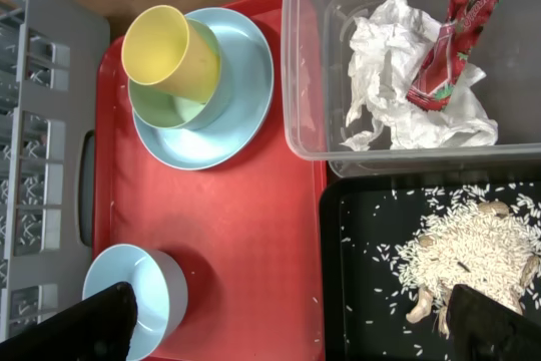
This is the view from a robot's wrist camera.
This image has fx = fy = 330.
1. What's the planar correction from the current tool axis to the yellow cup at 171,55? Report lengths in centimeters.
Left: 11.8 cm and up: 5.0 cm.
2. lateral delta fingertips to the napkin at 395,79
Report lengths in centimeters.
Right: 8.3 cm.
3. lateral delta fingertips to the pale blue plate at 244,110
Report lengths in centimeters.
Left: 5.2 cm.
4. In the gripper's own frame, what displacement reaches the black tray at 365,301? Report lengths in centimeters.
Right: 6.6 cm, down: 15.2 cm and forward: 15.1 cm.
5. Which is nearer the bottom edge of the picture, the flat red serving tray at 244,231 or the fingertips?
The fingertips.
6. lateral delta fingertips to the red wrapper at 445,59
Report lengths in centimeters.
Right: 11.8 cm.
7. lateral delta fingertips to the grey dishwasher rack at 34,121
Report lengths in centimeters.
Left: 28.7 cm.
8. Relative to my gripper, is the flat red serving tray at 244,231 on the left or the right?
Left.
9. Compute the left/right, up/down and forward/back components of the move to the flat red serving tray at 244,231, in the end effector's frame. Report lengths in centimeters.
Left: 5.0 cm, down: 12.0 cm and forward: 21.8 cm.
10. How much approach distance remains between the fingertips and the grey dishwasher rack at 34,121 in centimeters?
27.7 cm.
